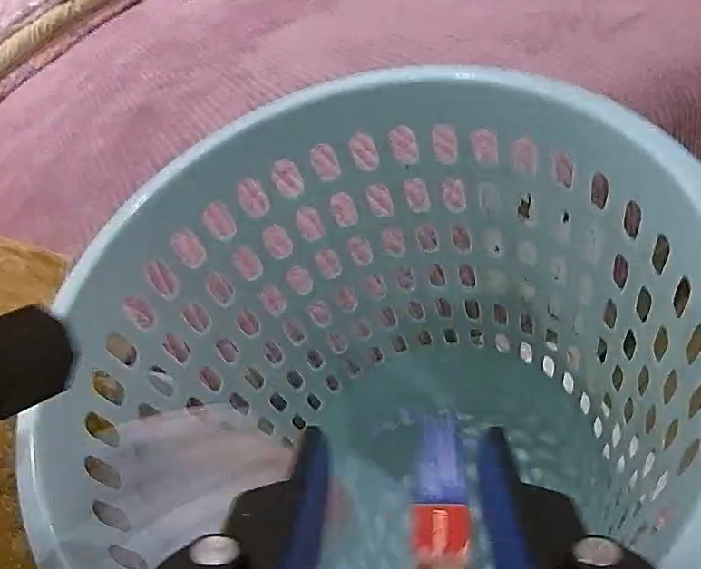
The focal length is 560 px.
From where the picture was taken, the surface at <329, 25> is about 75.8cm away.
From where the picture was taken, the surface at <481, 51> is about 58.9cm away.
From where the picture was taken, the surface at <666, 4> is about 57.9cm away.
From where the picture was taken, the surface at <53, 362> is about 10.6cm away.
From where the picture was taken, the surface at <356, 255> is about 32.4cm away.
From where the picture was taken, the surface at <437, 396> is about 37.2cm away.
